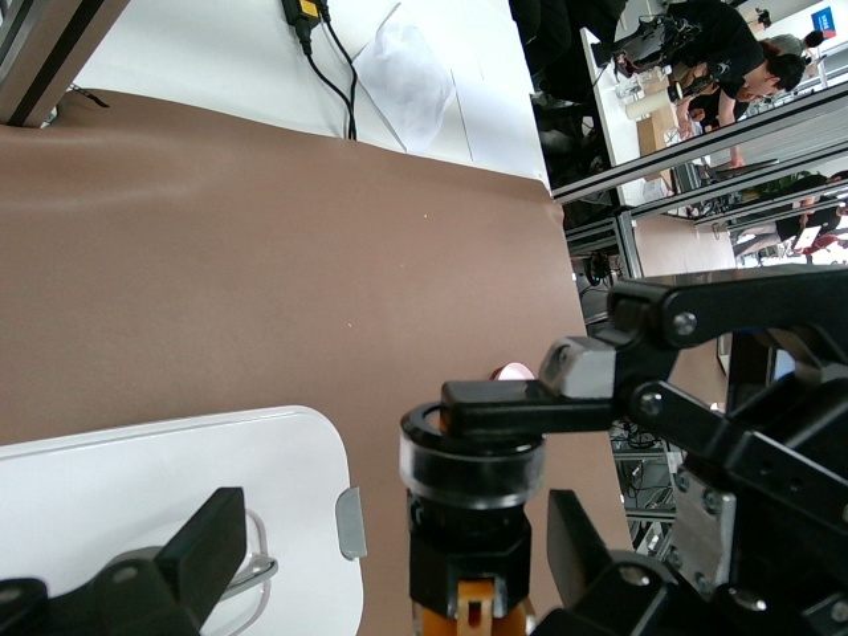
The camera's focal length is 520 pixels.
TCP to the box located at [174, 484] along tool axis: 20 centimeters
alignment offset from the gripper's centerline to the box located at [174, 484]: left 17 centimeters and down 7 centimeters
